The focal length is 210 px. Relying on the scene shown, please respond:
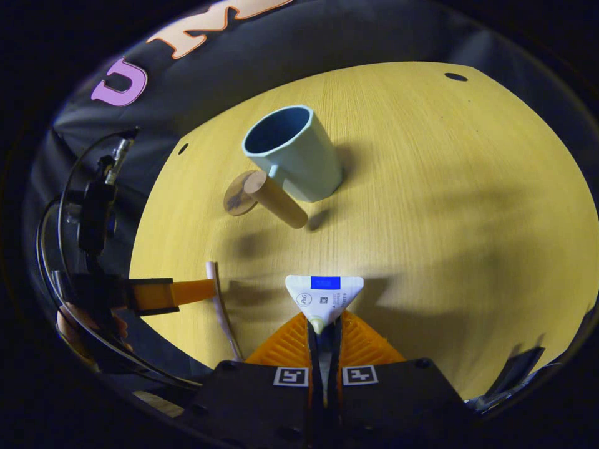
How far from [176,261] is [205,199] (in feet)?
0.477

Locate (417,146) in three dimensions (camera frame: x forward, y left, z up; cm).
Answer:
(20.7, -14.6, 11.5)

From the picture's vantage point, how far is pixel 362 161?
0.759 feet

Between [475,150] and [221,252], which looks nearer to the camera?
[475,150]

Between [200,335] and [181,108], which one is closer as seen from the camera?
[200,335]

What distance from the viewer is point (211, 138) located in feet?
1.613

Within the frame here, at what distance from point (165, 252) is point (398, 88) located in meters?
0.604

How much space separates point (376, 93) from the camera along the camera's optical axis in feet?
0.919

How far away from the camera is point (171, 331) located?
0.888ft

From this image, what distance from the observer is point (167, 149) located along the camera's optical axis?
2.340 feet

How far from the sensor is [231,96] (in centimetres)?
51.3

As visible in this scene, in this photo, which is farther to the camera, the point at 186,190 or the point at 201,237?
the point at 186,190

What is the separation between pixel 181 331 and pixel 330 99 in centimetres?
55.9

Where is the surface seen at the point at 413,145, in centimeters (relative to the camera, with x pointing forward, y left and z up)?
(21.0, -14.2, 11.8)

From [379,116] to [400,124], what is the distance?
4.1 centimetres

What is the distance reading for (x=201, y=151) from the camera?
48.4 cm

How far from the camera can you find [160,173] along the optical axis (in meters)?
0.628
